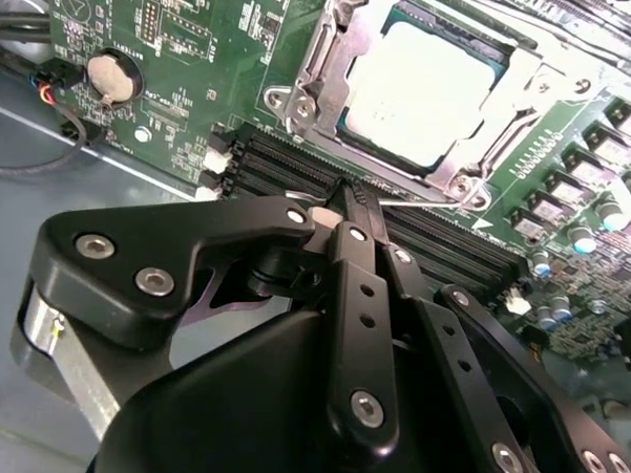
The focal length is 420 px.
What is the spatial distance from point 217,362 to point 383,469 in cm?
3.1

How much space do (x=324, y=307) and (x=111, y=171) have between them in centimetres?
15.2

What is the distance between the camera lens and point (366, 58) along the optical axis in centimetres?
14.2

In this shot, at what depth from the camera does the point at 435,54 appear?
0.135m

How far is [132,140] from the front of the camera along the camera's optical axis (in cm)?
20.0

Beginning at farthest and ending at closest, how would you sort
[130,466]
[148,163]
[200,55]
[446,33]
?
[148,163] > [200,55] > [446,33] > [130,466]

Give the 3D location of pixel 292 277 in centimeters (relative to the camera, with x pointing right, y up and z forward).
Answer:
(-0.6, -1.1, 11.2)

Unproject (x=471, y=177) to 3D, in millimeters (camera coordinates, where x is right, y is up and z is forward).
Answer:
(62, 23, 164)

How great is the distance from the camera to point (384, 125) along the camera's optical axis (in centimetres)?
15.5

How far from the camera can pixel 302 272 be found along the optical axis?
0.371ft

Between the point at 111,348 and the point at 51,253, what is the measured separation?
0.018 meters

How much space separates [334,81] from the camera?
0.150 meters

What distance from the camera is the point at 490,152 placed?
0.511 feet

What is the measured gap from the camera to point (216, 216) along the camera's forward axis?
0.319ft

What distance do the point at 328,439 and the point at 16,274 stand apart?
14.4 cm

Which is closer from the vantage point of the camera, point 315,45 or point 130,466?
point 130,466

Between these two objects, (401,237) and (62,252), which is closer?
(62,252)

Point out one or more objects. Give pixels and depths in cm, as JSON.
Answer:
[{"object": "cpu", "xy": [423, 89], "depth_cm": 14.4}]
